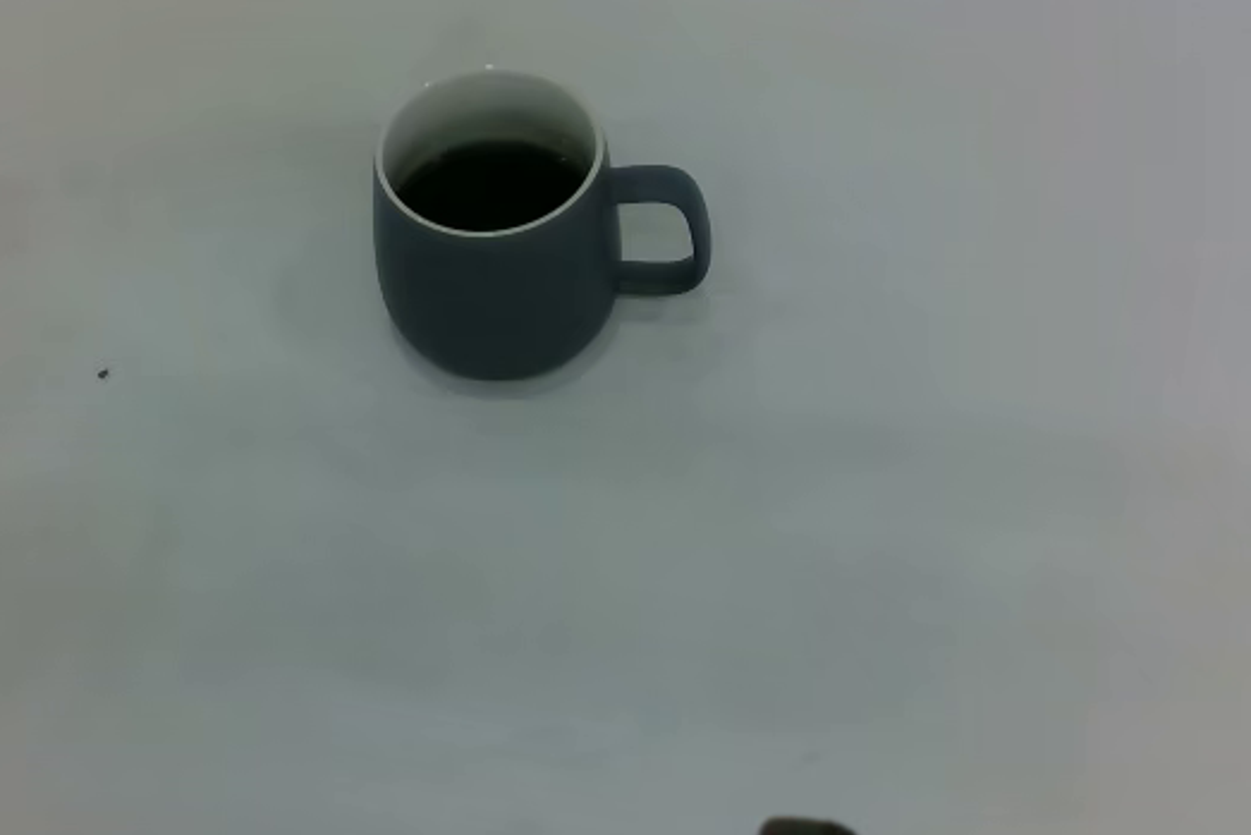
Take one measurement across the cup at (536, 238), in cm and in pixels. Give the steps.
True size ≈ 10.8 cm
Endpoints: (443, 79), (593, 335)
Size in the image = √((593 − 443)² + (335 − 79)²) = 297 px
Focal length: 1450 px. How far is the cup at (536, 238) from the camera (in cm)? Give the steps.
Distance from the camera = focal length × true size / size in the image = 1450 × 10.8 / 297 = 52.7 cm
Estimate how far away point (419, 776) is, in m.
0.484
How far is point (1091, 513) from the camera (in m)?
0.523
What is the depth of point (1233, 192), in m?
0.591
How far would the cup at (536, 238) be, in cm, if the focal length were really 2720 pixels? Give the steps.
Distance from the camera = focal length × true size / size in the image = 2720 × 10.8 / 297 = 98.9 cm
